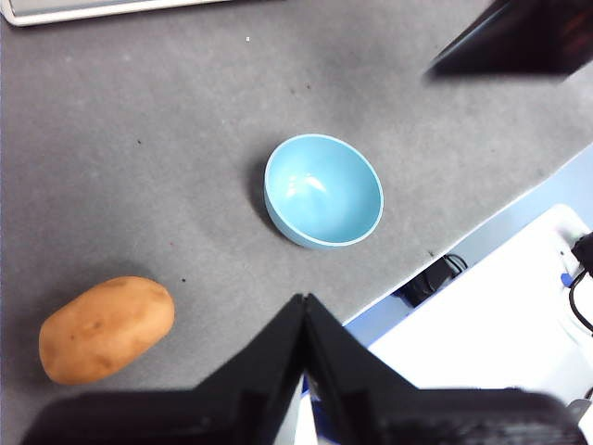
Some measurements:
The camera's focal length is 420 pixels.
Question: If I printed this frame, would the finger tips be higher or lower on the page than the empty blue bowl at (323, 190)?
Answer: lower

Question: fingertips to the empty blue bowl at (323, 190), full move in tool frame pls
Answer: 2.1 cm right, 5.6 cm down, 33.6 cm forward

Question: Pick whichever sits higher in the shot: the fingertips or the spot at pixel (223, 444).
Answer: the fingertips

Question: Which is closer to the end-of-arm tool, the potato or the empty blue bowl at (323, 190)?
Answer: potato

